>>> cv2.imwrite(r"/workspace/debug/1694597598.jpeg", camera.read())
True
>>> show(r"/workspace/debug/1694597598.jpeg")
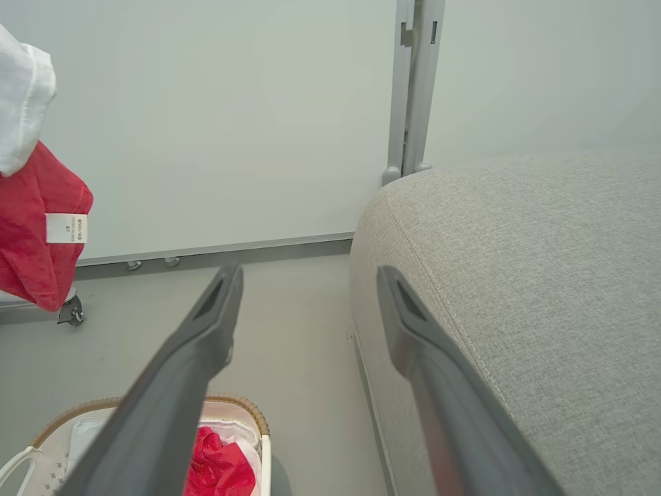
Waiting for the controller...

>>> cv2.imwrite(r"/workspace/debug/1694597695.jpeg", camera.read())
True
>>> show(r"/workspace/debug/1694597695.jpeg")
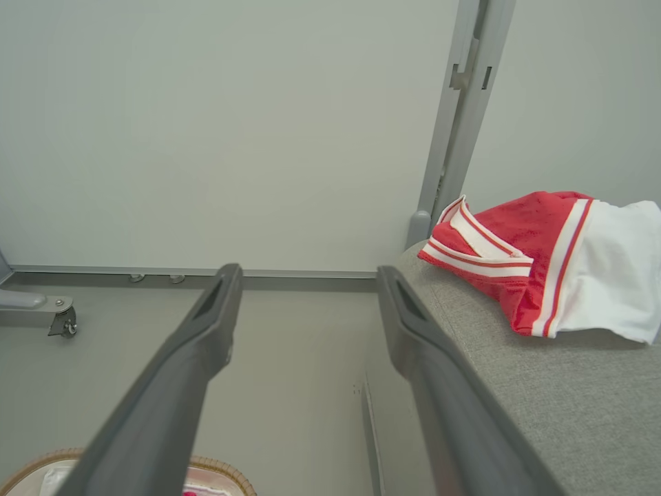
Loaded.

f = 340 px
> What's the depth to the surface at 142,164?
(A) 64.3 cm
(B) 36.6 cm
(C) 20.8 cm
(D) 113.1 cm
A
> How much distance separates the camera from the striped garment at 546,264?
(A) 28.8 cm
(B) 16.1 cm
A
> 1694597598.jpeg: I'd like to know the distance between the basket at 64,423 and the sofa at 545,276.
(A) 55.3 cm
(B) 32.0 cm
A
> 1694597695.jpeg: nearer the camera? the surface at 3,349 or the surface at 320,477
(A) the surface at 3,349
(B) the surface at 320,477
B
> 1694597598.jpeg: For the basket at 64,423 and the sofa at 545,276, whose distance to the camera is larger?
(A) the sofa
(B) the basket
B
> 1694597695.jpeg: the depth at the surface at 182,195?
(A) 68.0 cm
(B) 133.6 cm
A
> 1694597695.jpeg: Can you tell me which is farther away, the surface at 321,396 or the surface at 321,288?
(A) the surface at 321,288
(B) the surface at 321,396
A
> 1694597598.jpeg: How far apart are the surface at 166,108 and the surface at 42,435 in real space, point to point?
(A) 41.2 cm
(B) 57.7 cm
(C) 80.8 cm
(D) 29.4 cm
B
